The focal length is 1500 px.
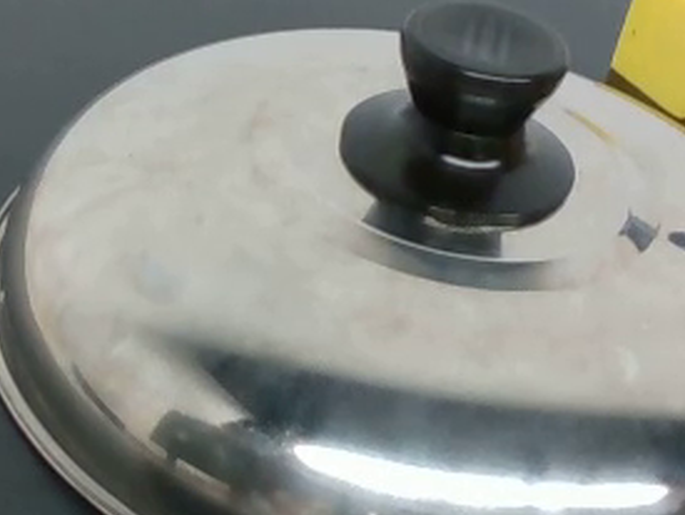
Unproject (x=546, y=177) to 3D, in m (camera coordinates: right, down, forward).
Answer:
(0.045, -0.017, 0.341)

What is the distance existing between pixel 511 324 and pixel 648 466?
0.039 metres

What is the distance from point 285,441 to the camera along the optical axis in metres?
0.287

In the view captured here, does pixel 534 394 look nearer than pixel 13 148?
Yes

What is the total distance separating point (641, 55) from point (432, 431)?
0.259 metres

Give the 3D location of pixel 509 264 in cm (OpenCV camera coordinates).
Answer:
(3.5, 0.2, 32.1)

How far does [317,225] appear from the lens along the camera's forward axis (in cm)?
32.1

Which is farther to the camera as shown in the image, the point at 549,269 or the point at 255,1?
the point at 255,1

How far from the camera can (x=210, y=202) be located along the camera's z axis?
32.8cm

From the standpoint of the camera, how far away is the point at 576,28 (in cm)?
54.5

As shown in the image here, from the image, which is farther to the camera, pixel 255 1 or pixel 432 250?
pixel 255 1

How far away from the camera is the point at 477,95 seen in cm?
32.1

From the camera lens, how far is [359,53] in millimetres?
392

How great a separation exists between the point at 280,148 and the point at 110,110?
2.02 inches

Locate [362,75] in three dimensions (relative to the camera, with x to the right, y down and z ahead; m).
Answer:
(0.005, -0.044, 0.373)

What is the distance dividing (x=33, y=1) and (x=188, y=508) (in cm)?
24.5

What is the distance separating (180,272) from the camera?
31.2 centimetres

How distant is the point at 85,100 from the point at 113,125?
8.5 cm

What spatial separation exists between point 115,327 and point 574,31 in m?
0.283

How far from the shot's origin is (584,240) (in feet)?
1.095

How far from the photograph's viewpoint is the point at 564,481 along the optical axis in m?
0.292
